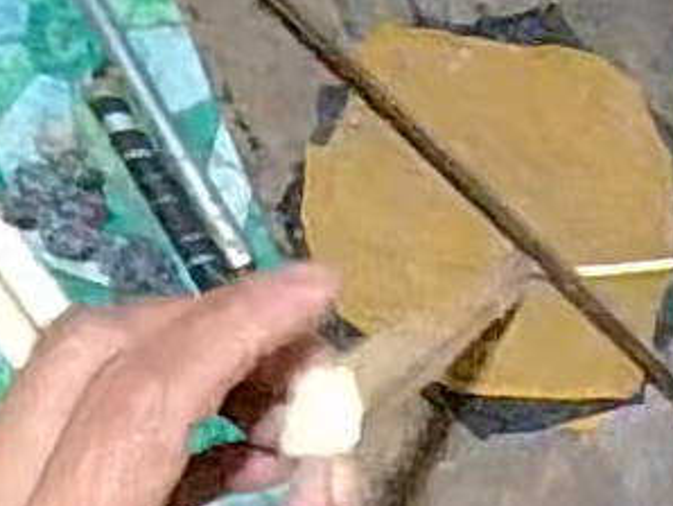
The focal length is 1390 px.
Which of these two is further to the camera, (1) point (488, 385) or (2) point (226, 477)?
(1) point (488, 385)

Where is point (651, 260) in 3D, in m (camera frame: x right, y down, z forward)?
(0.130, 0.003, 0.566)

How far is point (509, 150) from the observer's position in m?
0.59

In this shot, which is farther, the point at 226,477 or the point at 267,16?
the point at 267,16

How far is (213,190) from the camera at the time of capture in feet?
2.04

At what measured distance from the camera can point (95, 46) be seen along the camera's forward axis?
2.120 feet

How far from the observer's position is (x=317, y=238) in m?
0.58

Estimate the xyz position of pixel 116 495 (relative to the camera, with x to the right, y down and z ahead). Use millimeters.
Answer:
(-36, 40, 230)

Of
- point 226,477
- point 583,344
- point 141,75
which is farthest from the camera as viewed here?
point 141,75

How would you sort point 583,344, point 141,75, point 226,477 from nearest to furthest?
point 226,477 → point 583,344 → point 141,75

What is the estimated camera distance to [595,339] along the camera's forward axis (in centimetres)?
56.9

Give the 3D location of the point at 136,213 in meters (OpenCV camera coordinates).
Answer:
(-0.087, -0.017, 0.616)

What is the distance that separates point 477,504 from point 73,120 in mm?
250

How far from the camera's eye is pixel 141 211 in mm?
616

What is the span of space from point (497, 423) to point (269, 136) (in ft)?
0.52

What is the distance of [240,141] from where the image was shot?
0.61 m

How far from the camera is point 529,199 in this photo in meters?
0.58

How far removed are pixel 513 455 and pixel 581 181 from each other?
4.70 inches

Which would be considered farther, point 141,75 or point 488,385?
point 141,75

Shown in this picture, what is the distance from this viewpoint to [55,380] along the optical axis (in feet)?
0.81

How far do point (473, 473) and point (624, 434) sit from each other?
65 millimetres

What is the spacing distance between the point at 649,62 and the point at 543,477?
0.18 metres

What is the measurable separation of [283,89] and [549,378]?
170 millimetres
